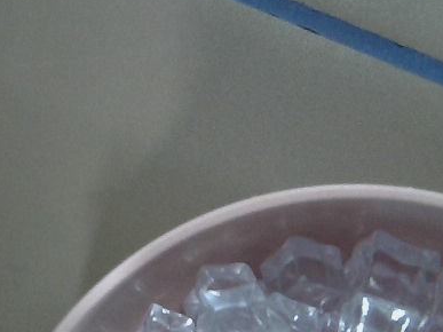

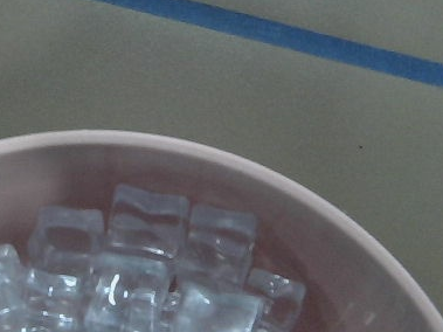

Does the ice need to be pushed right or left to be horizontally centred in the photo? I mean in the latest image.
Right
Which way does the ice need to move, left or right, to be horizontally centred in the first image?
Left
